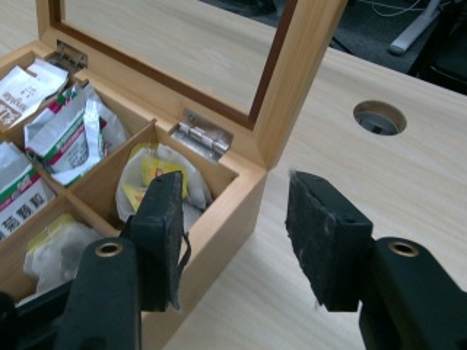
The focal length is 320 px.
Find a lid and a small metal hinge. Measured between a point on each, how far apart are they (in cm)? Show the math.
Lid: pixel (237, 66), depth ≈ 36.3 cm
Small metal hinge: pixel (199, 133), depth ≈ 19.8 cm
Offset in the image plane ≈ 10.6 cm
Depth offset = 36.3 - 19.8 = 16.5 cm
Distance = √(offset in the image plane² + depth offset²) = √(10.6² + 16.5²) = 19.6 cm
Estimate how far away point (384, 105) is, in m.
0.326
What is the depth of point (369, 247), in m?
0.072
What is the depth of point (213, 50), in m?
0.383
